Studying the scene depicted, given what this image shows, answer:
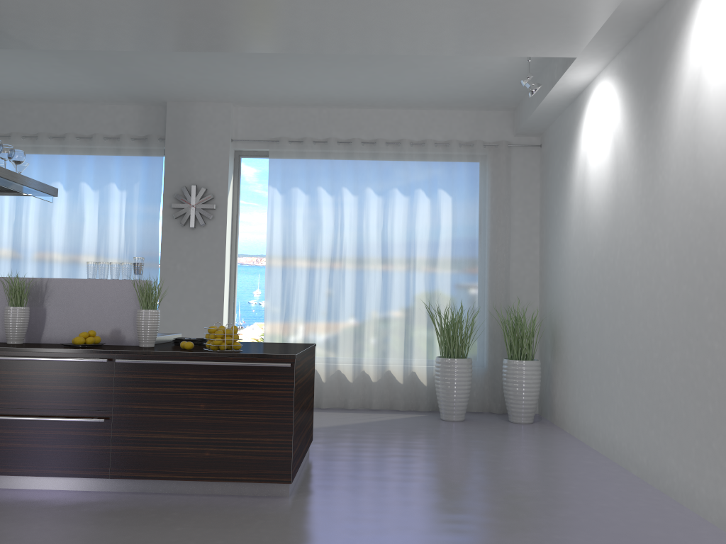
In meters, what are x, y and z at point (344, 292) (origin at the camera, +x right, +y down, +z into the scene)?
(-0.22, 0.24, 7.23)

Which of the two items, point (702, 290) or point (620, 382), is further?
point (620, 382)

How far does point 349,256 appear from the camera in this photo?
723cm

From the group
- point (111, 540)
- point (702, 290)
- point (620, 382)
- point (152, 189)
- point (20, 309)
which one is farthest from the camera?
point (152, 189)

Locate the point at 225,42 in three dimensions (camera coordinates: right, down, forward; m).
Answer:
(-1.08, -1.80, 4.93)

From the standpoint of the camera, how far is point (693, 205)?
148 inches

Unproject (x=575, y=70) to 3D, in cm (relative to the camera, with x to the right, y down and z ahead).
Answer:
(180, -171, 533)

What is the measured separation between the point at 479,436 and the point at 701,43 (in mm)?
3632

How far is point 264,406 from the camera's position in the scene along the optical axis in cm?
375

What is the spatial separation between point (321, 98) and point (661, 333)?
4.50 meters

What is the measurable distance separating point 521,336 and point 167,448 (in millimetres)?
4107

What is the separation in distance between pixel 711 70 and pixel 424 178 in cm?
391

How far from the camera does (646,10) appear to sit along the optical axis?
4261 mm

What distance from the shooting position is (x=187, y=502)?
3.62 meters

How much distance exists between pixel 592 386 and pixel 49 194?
15.9 feet

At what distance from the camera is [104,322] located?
14.0ft

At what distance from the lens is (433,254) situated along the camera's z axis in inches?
284

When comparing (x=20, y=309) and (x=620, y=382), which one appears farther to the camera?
(x=620, y=382)

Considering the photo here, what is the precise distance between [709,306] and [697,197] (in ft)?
2.12

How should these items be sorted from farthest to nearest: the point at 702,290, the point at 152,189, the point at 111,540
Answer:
the point at 152,189 → the point at 702,290 → the point at 111,540

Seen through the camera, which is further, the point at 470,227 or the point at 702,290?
the point at 470,227

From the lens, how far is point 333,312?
7197 mm

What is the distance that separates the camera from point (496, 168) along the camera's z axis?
23.8ft
